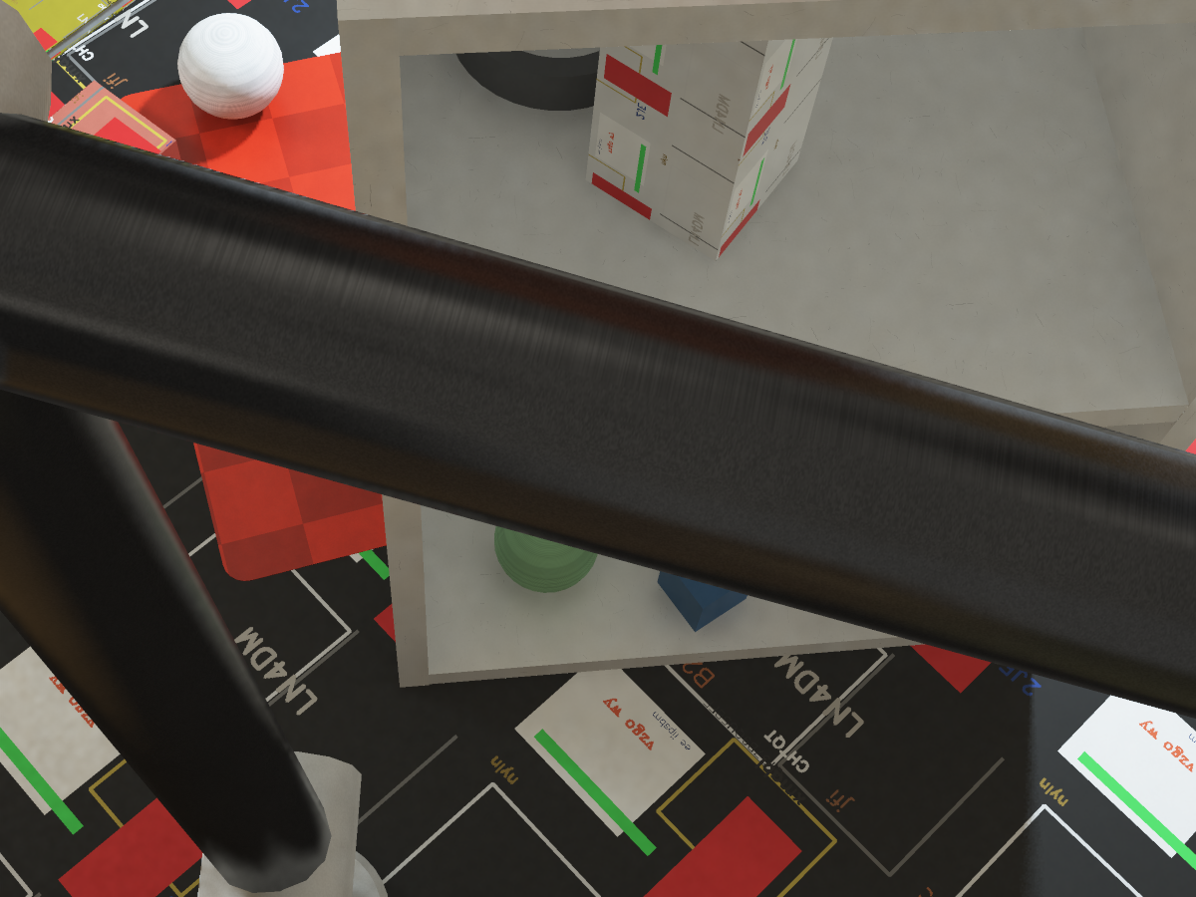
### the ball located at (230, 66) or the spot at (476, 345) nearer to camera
spot at (476, 345)

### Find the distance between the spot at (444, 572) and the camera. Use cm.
97.6

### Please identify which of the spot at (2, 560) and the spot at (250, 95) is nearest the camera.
spot at (2, 560)

